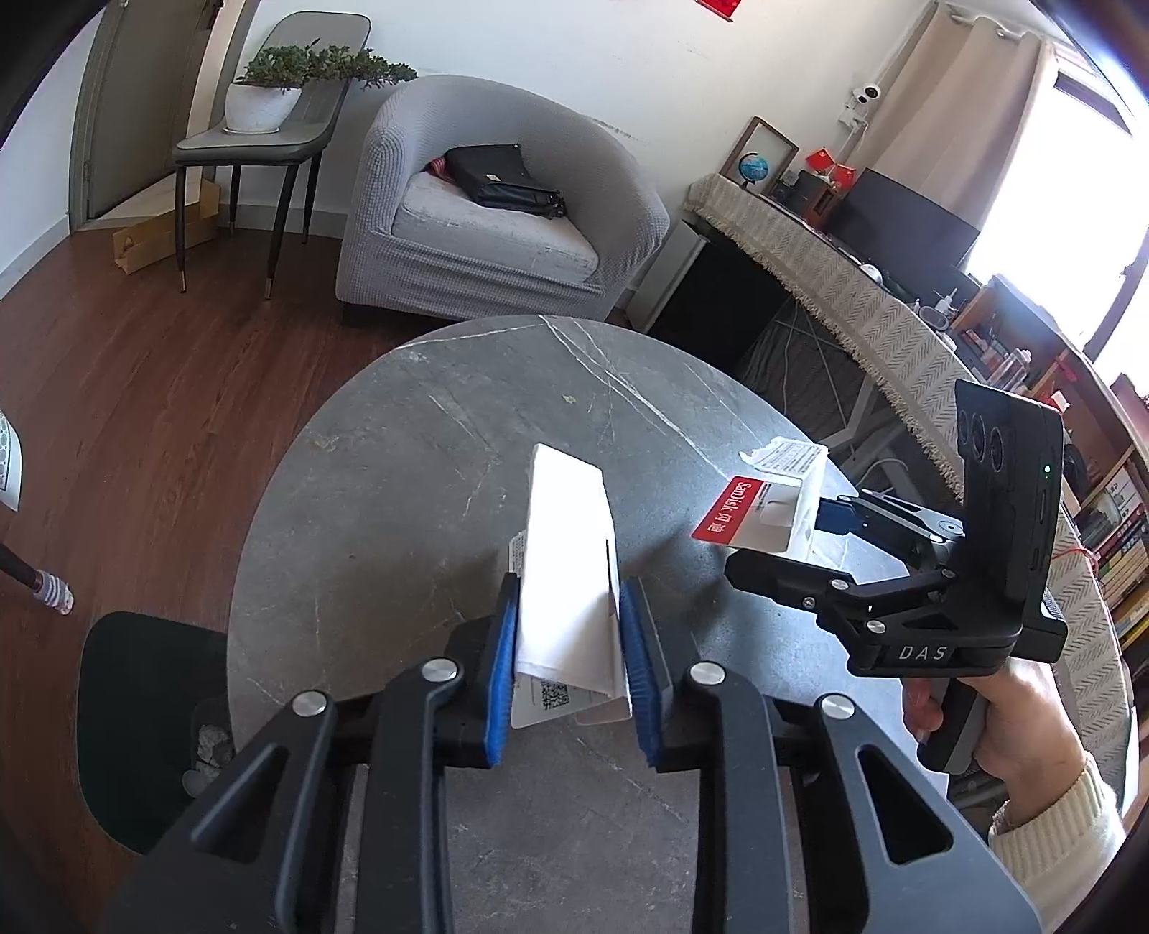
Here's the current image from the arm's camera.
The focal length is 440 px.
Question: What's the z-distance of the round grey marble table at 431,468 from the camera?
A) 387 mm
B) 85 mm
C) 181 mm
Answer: C) 181 mm

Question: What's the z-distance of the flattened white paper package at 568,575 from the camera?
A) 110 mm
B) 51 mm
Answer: A) 110 mm

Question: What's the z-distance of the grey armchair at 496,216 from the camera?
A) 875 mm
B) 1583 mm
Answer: A) 875 mm

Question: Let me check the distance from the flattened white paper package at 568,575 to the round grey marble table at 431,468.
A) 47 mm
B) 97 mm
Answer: B) 97 mm

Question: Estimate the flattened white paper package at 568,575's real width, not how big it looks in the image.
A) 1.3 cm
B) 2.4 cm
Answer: B) 2.4 cm

